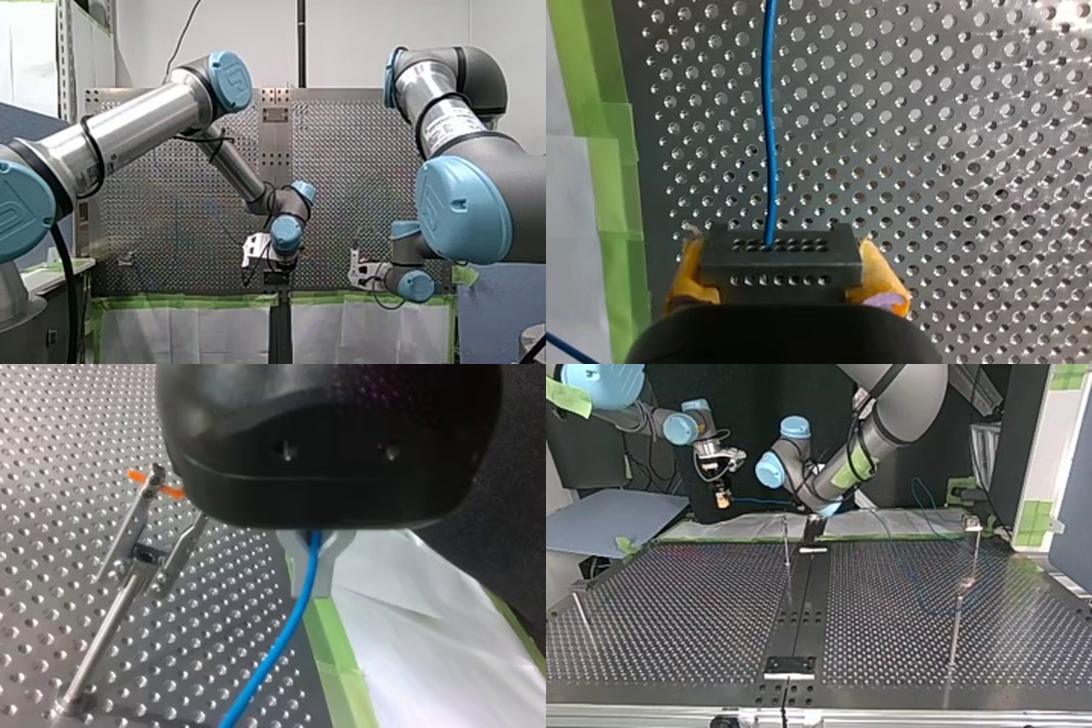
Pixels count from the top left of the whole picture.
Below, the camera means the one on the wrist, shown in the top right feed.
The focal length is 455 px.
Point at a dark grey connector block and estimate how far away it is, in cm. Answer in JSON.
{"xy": [781, 254], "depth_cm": 12.0}
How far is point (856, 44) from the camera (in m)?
0.315
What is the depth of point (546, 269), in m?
0.421
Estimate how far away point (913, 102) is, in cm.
32.0
